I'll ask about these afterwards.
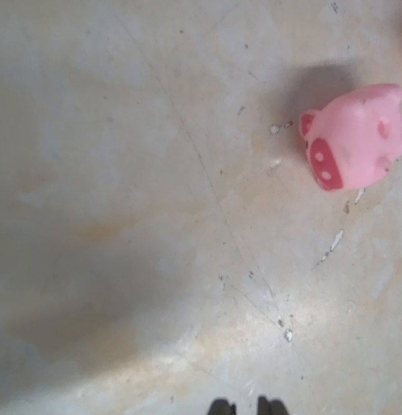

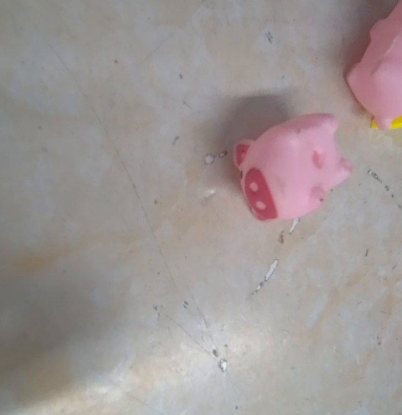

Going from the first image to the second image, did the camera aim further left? no
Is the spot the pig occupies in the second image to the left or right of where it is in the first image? left
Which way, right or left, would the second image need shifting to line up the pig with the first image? right
